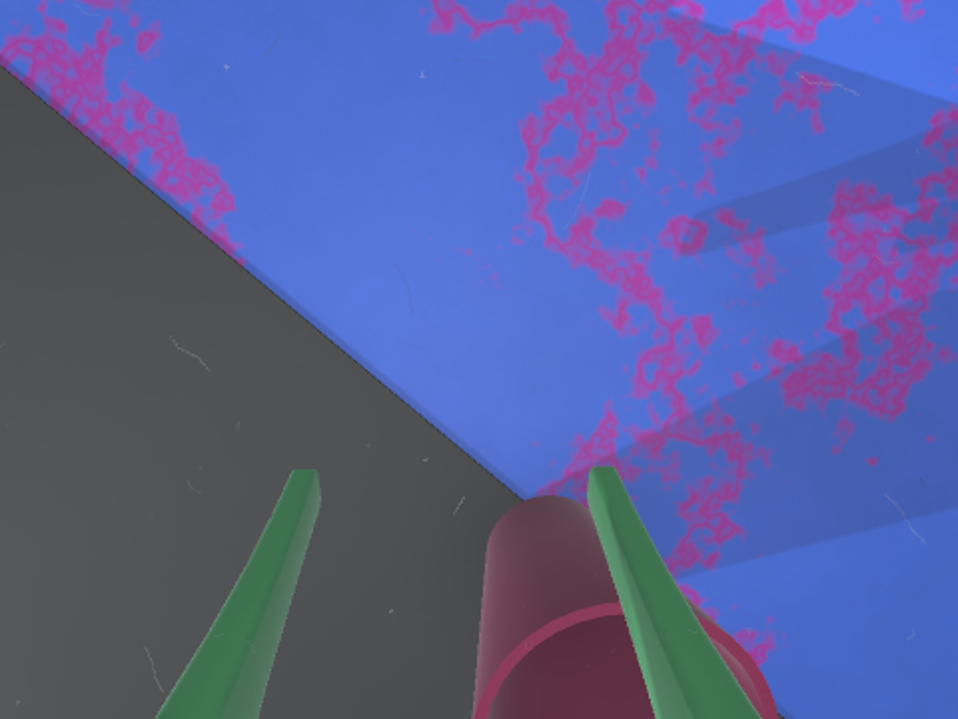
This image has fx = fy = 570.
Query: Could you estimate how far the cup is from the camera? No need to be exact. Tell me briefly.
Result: About 6 inches from the camera.
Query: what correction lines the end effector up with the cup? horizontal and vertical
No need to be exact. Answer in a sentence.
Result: Shift 1 inch right and 1 inch down.
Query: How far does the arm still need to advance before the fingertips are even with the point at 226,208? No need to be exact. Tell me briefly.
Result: 5 inches or so.
